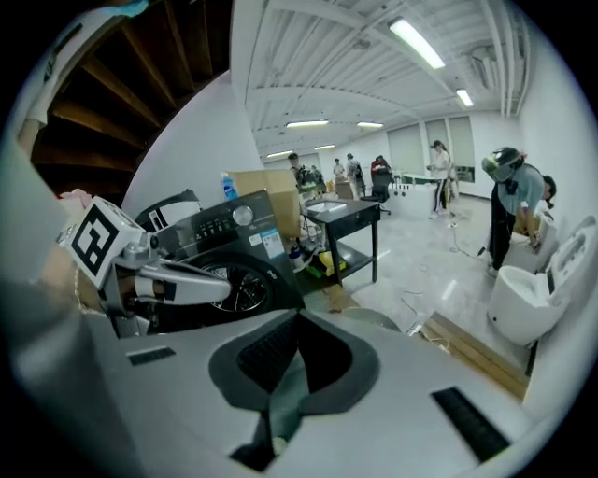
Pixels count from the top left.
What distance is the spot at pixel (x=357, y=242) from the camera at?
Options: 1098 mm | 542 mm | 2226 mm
2226 mm
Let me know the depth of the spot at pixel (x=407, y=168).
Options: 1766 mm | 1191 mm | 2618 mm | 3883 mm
3883 mm
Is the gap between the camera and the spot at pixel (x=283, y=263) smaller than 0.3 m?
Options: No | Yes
No
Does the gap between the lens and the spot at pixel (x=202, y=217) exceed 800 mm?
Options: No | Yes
No
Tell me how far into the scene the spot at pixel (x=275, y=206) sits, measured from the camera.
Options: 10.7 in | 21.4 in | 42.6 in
42.6 in
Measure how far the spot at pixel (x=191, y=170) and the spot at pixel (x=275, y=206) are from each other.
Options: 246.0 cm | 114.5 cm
114.5 cm
